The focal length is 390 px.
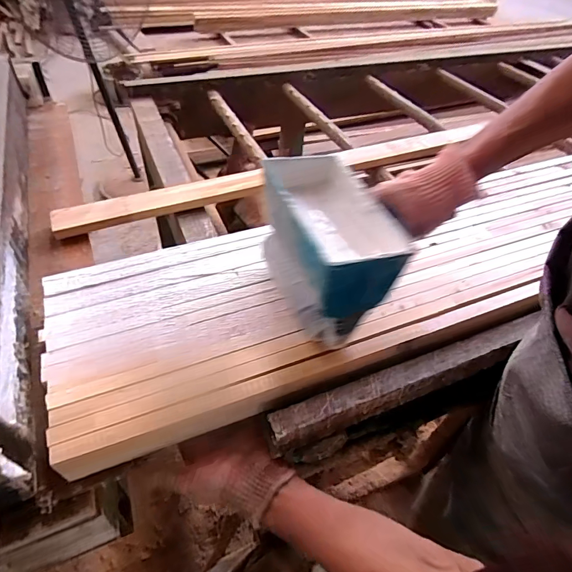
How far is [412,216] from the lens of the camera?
439mm

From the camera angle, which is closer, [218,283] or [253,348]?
[253,348]

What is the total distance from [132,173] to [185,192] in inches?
68.30

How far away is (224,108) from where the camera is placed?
1077mm

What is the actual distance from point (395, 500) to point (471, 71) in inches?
62.74

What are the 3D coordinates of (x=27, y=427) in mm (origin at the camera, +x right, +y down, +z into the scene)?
(-268, 146, 405)

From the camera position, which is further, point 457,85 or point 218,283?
point 457,85

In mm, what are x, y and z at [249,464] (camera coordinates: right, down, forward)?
(-41, 196, 431)

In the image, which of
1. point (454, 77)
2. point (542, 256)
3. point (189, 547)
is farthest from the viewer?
point (454, 77)

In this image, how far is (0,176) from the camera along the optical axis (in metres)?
0.574

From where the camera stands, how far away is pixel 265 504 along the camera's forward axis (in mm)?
410

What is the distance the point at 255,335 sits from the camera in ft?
1.569

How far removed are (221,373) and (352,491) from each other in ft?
2.269

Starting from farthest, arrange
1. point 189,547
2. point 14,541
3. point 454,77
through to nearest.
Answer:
1. point 454,77
2. point 189,547
3. point 14,541

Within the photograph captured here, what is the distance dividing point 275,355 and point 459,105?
1.495 m

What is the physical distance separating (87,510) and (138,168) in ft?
7.495

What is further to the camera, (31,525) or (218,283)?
(218,283)

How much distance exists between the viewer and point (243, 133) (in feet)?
3.202

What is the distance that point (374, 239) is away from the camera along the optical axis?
0.398m

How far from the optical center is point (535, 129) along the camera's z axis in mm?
421

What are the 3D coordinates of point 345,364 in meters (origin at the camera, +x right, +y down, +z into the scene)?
(0.071, 0.094, 0.465)

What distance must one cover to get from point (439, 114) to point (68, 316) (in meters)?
1.498

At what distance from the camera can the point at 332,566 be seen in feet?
1.163
